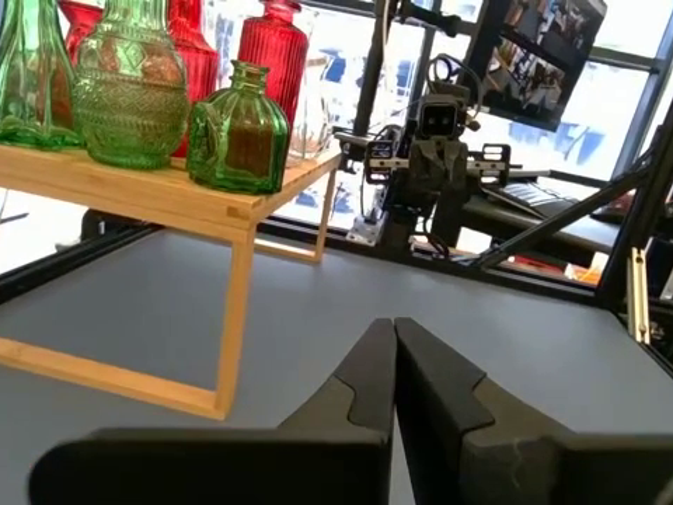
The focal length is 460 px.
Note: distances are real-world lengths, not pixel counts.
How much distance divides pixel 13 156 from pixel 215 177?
0.422ft

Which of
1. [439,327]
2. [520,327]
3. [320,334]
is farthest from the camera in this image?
[520,327]

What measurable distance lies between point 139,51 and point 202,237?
1.393 ft

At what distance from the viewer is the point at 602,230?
1.004 metres

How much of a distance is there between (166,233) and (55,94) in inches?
14.57

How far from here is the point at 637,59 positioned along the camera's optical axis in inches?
114.30

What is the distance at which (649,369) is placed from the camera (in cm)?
55.3

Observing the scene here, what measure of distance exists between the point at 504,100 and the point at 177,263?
1011 millimetres

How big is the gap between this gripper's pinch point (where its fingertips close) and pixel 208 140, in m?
0.226

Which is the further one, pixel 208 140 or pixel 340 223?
pixel 340 223

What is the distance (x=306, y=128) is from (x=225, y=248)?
0.819 ft

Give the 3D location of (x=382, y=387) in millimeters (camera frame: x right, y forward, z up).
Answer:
(7, 70, -21)

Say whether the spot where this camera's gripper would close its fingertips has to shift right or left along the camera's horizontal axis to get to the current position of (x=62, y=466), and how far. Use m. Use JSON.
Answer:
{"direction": "left", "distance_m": 0.035}

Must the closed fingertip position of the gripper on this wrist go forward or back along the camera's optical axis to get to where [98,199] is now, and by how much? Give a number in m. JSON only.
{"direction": "forward", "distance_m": 0.184}

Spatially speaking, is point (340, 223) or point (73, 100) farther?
point (340, 223)

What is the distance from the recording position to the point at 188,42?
1.100ft

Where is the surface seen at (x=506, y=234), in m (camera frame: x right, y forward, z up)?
(0.391, 1.032, 0.040)

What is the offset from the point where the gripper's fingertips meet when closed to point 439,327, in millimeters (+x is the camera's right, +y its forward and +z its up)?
(113, 442, -72)

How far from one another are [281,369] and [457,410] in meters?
0.361

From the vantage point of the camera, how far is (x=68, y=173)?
0.291 meters

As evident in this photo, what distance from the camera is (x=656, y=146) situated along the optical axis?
0.655 metres

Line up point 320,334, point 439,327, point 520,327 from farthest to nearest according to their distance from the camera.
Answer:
point 520,327 → point 439,327 → point 320,334

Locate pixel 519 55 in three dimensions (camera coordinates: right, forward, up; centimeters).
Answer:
(48.4, 118.5, 52.0)

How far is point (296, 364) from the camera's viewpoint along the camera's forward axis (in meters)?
0.421

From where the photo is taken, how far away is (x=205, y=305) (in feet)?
1.622

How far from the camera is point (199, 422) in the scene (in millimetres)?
325
